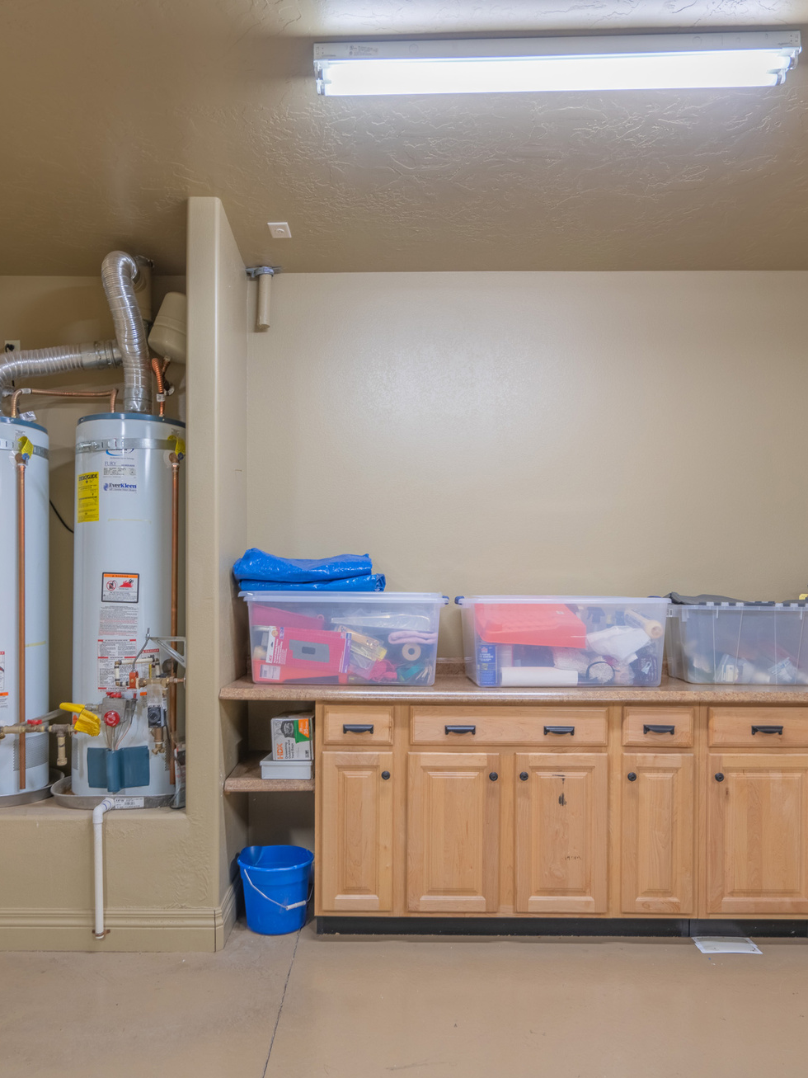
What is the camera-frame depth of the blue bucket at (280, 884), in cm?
332.2
